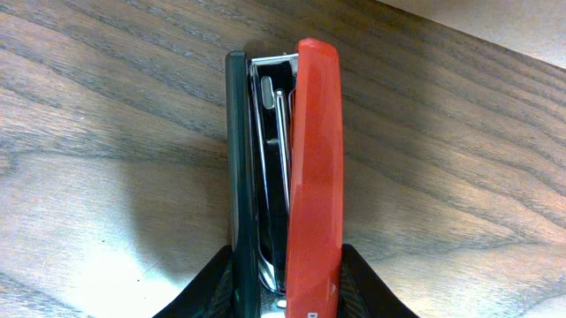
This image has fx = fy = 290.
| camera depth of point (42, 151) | 3.2 in |
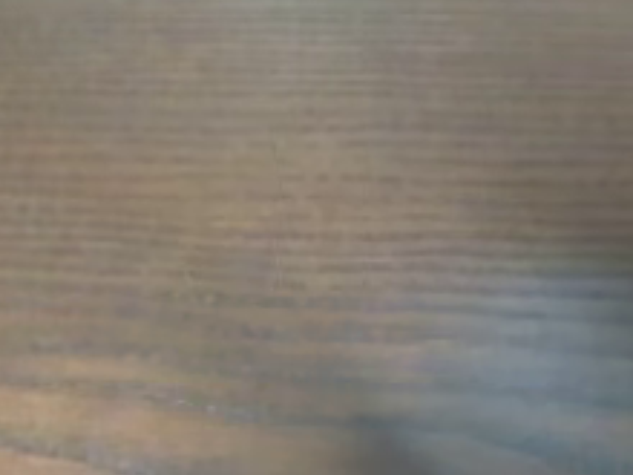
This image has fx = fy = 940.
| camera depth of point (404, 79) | 9.7 in |
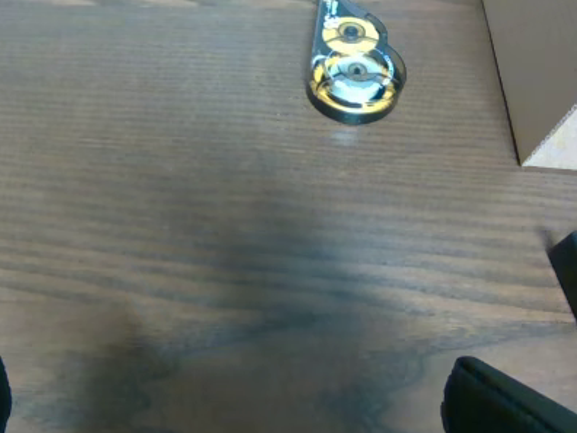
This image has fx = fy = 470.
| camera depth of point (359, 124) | 9.3 in |
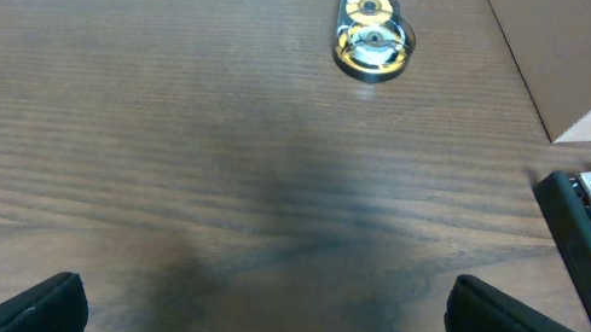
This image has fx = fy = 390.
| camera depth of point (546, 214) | 7.7 in |
